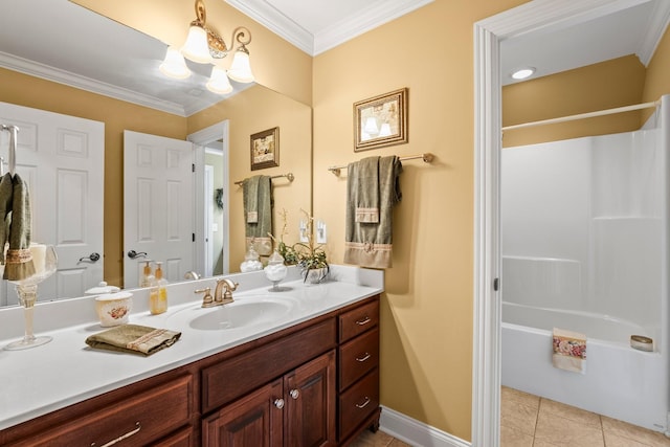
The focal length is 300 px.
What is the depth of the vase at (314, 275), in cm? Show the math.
Opposite edges: (303, 276), (329, 275)
Physical size ≈ 16.4 cm
Apparent size = √((329 − 303)² + (276 − 275)²) = 26 px
Depth = focal length × physical size / apparent size = 300 × 16.4 / 26 = 189.2 cm
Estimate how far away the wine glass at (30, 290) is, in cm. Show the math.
Opposite edges: (44, 244), (26, 349)
Physical size ≈ 33.5 cm
Apparent size = √((44 − 26)² + (349 − 244)²) = 107 px
Depth = focal length × physical size / apparent size = 300 × 33.5 / 107 = 93.9 cm
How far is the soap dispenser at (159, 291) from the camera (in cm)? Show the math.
Opposite edges: (158, 262), (158, 314)
Physical size ≈ 22.5 cm
Apparent size = 314 − 262 = 52 px
Depth = focal length × physical size / apparent size = 300 × 22.5 / 52 = 129.8 cm
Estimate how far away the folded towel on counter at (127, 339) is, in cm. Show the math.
Opposite edges: (90, 335), (170, 346)
Physical size ≈ 24.4 cm
Apparent size = √((170 − 90)² + (346 − 335)²) = 81 px
Depth = focal length × physical size / apparent size = 300 × 24.4 / 81 = 90.4 cm
